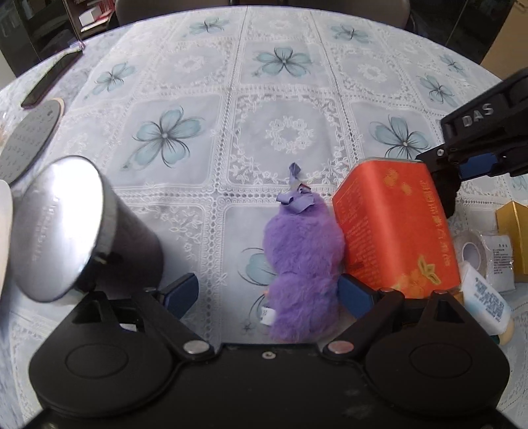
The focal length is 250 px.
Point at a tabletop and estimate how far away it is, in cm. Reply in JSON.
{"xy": [284, 132], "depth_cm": 22.9}
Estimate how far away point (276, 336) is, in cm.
13.5
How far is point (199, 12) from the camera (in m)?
0.353
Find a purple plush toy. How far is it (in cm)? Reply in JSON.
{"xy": [302, 261], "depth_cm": 14.4}
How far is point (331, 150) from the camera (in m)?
0.223
